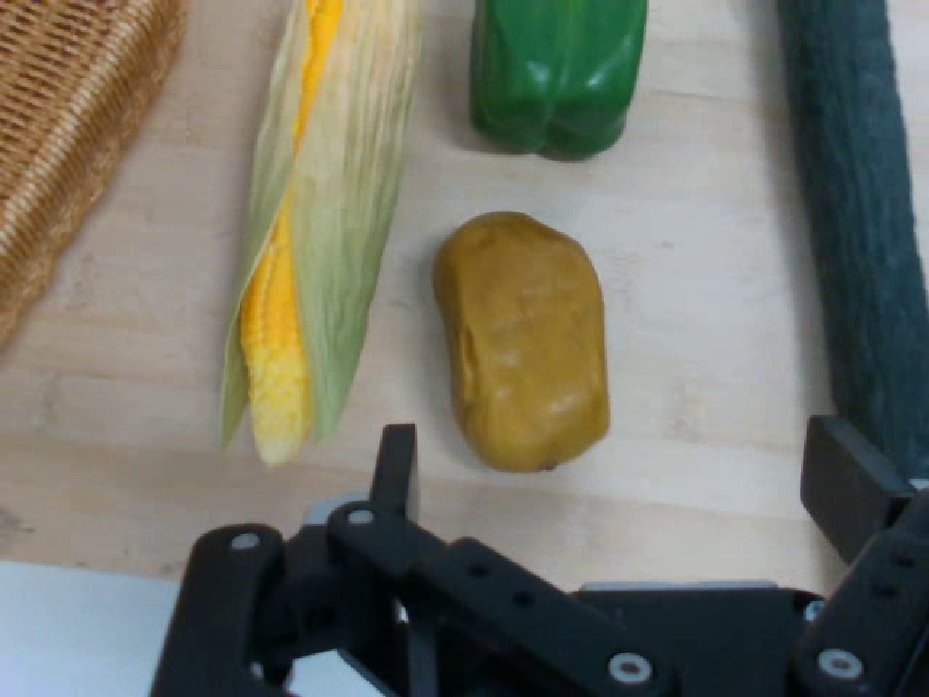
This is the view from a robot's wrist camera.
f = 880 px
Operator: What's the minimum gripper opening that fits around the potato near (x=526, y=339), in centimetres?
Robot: Maybe 5.2 centimetres.
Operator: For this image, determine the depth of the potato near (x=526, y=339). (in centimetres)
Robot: Depth: 28.4 centimetres.
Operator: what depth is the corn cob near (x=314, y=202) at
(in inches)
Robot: 11.7 inches.
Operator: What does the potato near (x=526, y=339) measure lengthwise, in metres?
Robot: Somewhere around 0.091 metres.
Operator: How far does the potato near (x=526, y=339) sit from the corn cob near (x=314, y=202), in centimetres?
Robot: roughly 8.5 centimetres
